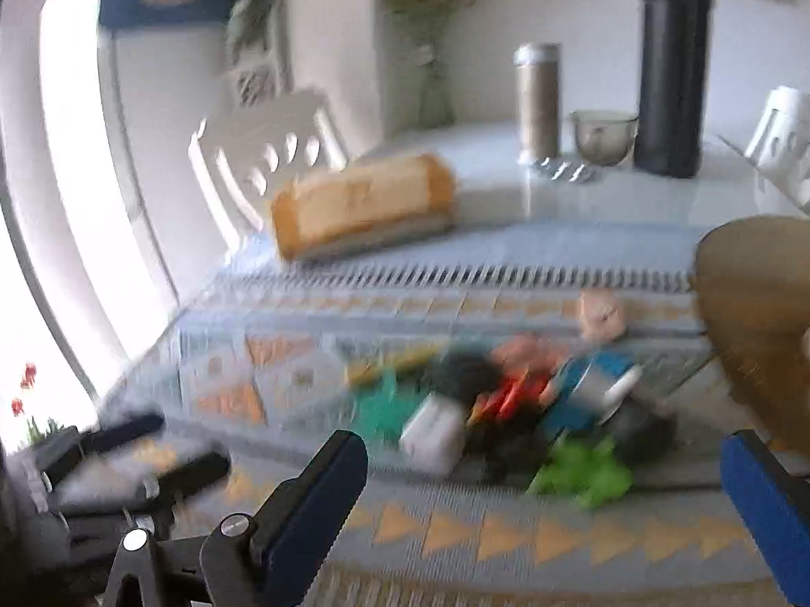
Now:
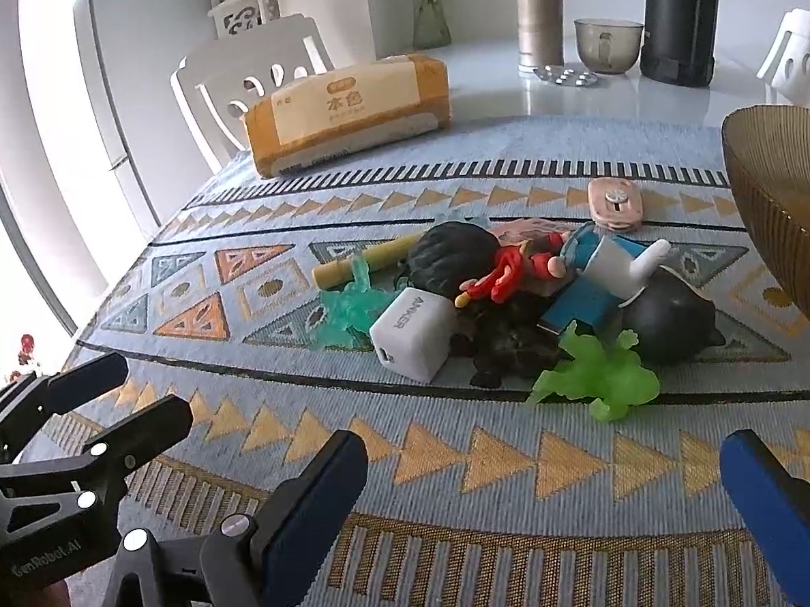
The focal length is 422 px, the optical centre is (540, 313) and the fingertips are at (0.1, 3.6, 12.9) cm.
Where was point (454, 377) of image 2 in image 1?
[468, 471]
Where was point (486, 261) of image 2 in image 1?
[493, 380]
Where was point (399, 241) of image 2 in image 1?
[418, 350]
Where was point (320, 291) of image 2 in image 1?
[351, 391]
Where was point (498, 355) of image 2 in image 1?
[504, 455]
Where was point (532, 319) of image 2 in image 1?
[531, 427]
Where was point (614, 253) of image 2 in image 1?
[597, 379]
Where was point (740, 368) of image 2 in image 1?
[699, 462]
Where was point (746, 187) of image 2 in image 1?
[715, 304]
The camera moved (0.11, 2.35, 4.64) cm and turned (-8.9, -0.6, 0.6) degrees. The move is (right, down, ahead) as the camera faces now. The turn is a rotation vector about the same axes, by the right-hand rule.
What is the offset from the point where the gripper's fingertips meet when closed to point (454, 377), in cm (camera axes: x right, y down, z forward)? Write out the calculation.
Same point in image 1: (468, 471)
Lens distortion: too large to triangulate
Estimated depth ≈ 17.5 cm
Right of the camera = (x − centre x) × depth ÷ focal length = (454 − 540) × 17.5 ÷ 422 = -3.6 cm
Down from the camera = (y − centre y) × depth ÷ focal length = (377 − 313) × 17.5 ÷ 422 = 2.7 cm
From the fingertips = (right, down, depth) − fingertips = (-3.6, 2.7, 17.5) − (0.1, 3.6, 12.9) = (-3.7, -0.9, 4.6) cm
Between the fingers? no
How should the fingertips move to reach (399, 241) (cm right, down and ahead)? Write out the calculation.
Same point in image 1: (418, 350)
Lens distortion: too large to triangulate
Estimated depth ≈ 21.7 cm
Right of the camera ≈ -7.6 cm
Down from the camera ≈ -3.9 cm
From the fingertips = (right, down, depth) − fingertips = (-7.6, -3.9, 21.7) − (0.1, 3.6, 12.9) = (-7.7, -7.5, 8.8) cm
Between the fingers? no
